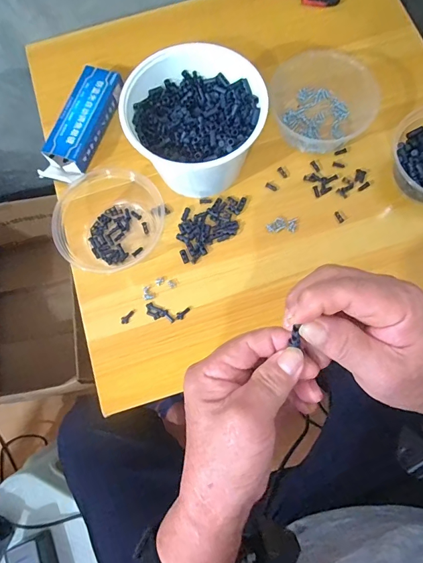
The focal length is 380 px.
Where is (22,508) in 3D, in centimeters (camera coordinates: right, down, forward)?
(-32.9, 39.4, 65.5)

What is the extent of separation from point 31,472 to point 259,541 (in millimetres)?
568

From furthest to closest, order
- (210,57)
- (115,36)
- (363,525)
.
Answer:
1. (115,36)
2. (210,57)
3. (363,525)

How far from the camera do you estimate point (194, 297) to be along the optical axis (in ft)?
1.596

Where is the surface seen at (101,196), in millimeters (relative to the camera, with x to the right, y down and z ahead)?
(-154, -119, 527)

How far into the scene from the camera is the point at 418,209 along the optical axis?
1.610 ft

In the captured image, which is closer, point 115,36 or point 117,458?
point 117,458

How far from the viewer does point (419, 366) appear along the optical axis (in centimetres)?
22.4

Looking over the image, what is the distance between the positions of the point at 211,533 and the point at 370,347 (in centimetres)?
14.8

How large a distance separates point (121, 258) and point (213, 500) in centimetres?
34.0

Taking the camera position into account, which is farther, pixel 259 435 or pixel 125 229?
pixel 125 229

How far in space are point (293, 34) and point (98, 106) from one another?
0.316 m

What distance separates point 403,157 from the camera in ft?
1.543

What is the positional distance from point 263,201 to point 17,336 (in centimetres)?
77.1

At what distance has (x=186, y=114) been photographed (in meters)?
0.464

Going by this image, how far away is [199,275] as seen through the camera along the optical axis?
19.45 inches

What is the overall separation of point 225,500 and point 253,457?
0.110 ft

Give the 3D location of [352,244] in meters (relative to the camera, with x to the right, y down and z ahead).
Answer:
(0.186, -0.049, 0.497)

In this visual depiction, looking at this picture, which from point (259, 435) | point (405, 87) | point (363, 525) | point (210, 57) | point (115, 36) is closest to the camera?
point (259, 435)

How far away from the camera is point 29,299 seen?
985 mm

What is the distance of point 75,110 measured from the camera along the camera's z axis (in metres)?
0.526

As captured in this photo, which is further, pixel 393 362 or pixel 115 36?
pixel 115 36

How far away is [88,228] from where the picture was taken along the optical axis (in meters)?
0.509
